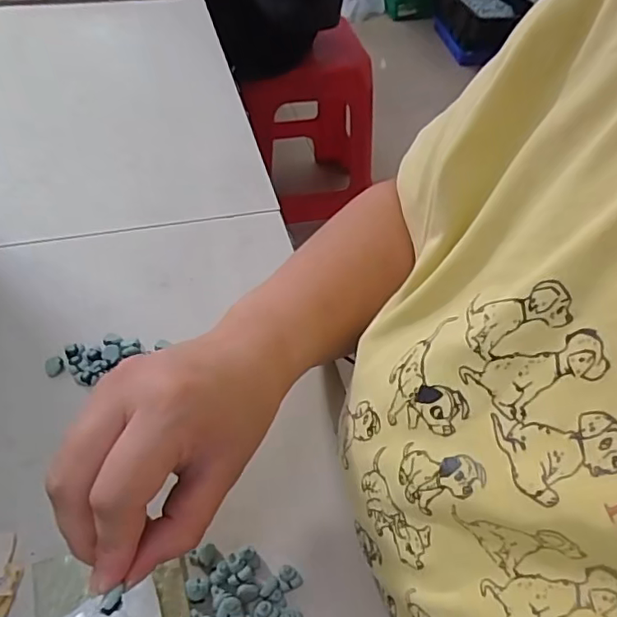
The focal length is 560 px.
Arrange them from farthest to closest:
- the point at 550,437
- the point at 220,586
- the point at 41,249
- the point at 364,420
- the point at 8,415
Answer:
the point at 41,249 → the point at 8,415 → the point at 220,586 → the point at 364,420 → the point at 550,437

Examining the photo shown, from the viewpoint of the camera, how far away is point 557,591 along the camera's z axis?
17.7 centimetres

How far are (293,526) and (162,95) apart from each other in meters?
0.48

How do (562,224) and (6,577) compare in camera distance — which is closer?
(562,224)

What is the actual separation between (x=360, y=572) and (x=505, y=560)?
0.381ft

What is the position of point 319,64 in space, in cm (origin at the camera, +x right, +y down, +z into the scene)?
(2.8, -54.5, 128.2)

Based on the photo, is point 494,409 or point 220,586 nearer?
point 494,409

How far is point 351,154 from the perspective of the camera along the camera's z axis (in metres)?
1.78

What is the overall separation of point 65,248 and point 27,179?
0.336 ft

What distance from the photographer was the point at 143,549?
20.7 cm

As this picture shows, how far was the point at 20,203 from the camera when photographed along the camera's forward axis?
47.9cm

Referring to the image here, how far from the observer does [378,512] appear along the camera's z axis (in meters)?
0.24

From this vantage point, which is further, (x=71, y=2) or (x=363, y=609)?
(x=71, y=2)

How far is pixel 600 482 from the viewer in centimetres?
16.6

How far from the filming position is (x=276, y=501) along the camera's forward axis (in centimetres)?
31.1

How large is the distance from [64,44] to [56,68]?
0.216 ft

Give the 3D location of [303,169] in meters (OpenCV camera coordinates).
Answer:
(-0.013, -0.457, 1.884)

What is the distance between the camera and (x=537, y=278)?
0.20 m

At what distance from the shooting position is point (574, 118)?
20.3 cm

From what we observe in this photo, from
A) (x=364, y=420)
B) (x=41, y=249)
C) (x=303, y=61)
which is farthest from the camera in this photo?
(x=303, y=61)

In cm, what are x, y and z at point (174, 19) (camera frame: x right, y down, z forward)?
(-16.6, -36.1, 72.6)

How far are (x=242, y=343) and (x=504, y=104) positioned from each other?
14.8 centimetres

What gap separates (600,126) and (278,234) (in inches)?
11.97
